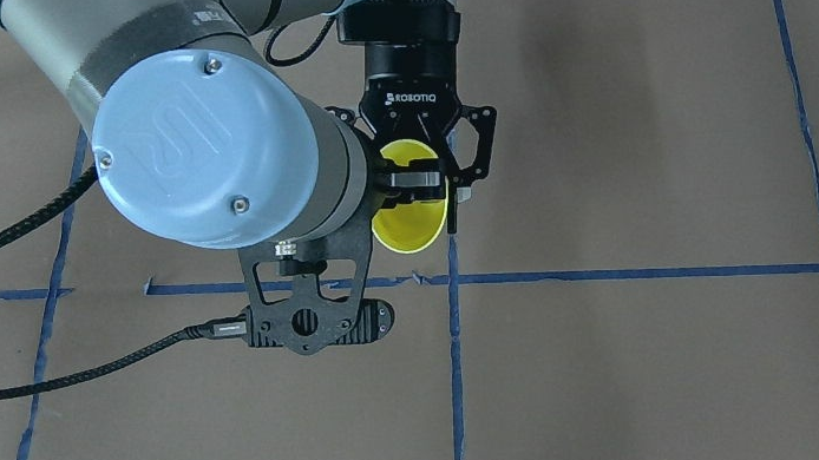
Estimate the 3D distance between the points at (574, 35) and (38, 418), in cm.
68.0
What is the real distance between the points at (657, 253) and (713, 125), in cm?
17.2
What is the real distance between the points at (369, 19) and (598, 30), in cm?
44.4
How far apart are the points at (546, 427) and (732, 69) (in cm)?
46.7
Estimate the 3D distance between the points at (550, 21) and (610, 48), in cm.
7.9
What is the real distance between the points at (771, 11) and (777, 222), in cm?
27.6
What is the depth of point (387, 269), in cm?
83.6
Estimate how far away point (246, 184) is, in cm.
30.5
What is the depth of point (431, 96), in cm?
65.9
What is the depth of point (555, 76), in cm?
93.6
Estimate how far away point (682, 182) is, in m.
0.890
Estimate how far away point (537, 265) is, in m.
0.845
